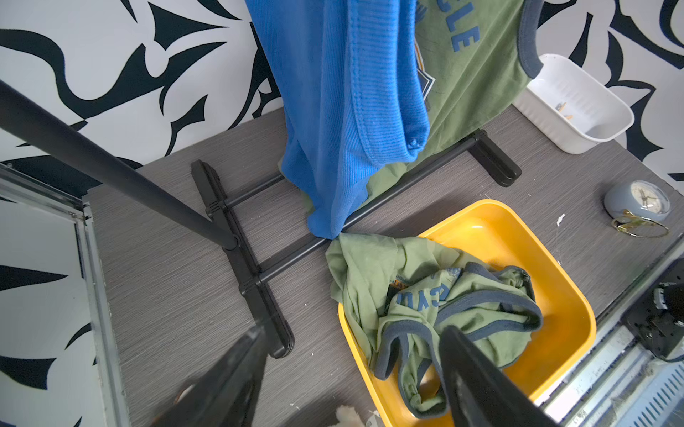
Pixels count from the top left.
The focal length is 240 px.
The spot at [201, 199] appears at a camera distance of 19.7 inches.
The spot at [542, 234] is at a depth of 19.3 inches.
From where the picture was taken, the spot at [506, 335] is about 14.1 inches away.
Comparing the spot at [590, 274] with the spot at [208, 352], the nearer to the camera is the spot at [208, 352].
